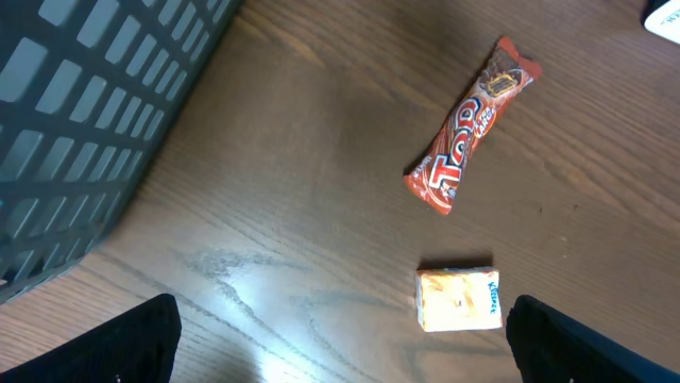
Question: how far left-right is the large grey plastic basket near (102,57) relative to the hand
Report lengths in metres.
Answer: left: 0.124m

Question: In which direction and by how much should the end effector translate sideways to align with the orange packet near (511,72)? Report lengths in metres.
Answer: right: 0.158m

Question: fingertips to the large grey plastic basket near (102,57), forward component along the approach axis only? Report lengths in metres.
Answer: 0.118m

